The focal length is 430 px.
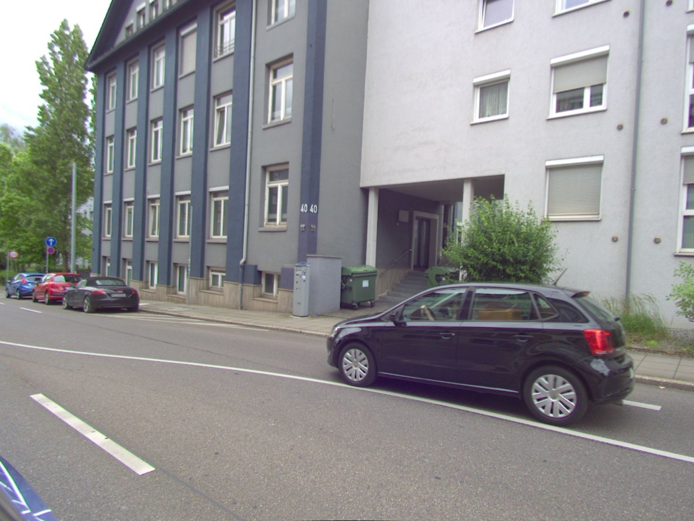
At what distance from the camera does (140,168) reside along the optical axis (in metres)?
22.8

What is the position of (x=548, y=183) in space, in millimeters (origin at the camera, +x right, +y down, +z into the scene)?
(5568, -2074, 11925)

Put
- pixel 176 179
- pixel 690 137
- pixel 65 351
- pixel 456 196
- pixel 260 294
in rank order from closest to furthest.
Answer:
pixel 65 351 → pixel 690 137 → pixel 260 294 → pixel 456 196 → pixel 176 179

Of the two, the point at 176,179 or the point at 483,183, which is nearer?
the point at 483,183

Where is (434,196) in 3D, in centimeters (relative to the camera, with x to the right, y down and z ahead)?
(384, -271, 1900)

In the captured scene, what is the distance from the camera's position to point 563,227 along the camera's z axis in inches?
453

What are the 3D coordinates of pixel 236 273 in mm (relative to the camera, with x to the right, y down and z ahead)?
(-4272, 475, 16798)

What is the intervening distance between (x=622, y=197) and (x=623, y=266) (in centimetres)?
166

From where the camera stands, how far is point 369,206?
16.2 m

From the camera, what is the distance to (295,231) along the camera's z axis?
1484 centimetres

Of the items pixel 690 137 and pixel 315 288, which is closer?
pixel 690 137

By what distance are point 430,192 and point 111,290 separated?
508 inches

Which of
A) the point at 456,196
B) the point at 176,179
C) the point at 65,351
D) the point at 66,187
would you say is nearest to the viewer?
the point at 65,351

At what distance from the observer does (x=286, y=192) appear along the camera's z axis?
59.8 ft

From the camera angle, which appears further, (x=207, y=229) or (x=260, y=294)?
(x=207, y=229)

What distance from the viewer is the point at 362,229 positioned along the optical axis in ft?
54.0

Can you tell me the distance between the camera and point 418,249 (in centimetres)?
2005

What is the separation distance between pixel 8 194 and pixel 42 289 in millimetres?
26599

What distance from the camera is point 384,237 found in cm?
1759

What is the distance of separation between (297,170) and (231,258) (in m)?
4.67

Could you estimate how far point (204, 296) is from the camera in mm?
18260

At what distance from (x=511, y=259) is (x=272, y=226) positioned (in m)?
9.15

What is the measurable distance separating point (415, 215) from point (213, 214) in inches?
347
